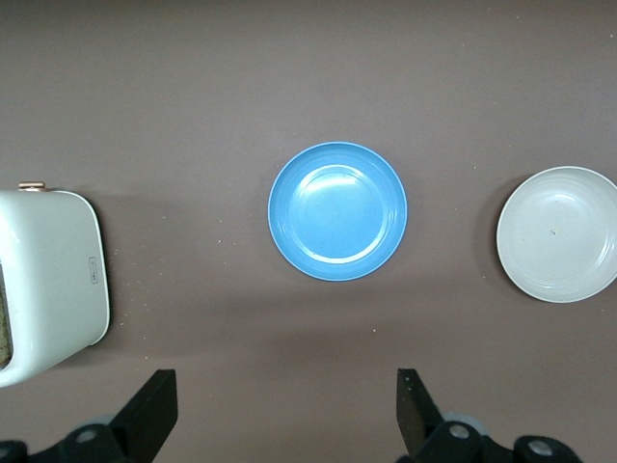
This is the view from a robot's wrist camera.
[request] From the camera's perspective, should a hand pushing the white toaster sideways away from the gripper start on its left or right side?
[reply] right
[request] Does the left side of the frame lie nearer to the white toaster than the right side does?
[reply] yes
